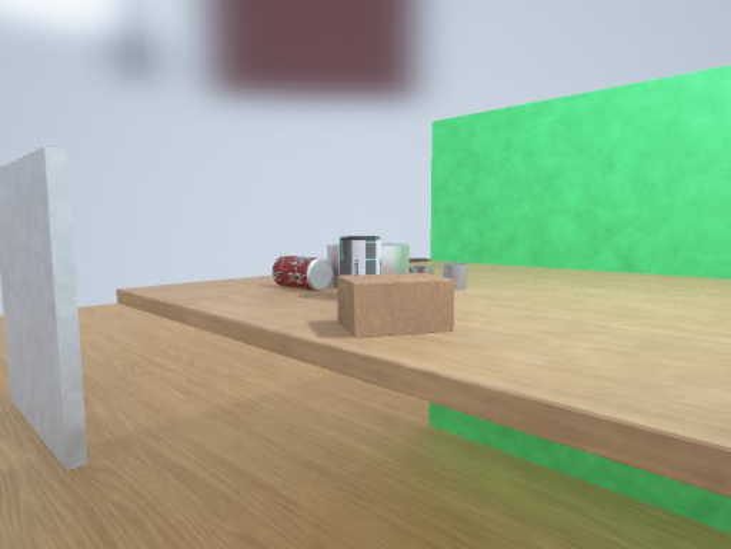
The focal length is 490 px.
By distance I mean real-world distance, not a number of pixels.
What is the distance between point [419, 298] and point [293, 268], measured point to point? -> 44 cm.
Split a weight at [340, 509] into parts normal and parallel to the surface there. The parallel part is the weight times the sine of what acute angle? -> 0 degrees.
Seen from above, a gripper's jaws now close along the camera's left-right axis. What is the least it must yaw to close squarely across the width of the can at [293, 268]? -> 46 degrees.
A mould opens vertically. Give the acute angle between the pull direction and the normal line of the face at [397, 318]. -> 90 degrees.
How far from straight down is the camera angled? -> 84 degrees.
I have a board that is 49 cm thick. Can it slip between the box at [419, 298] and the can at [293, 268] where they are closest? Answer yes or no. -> No.
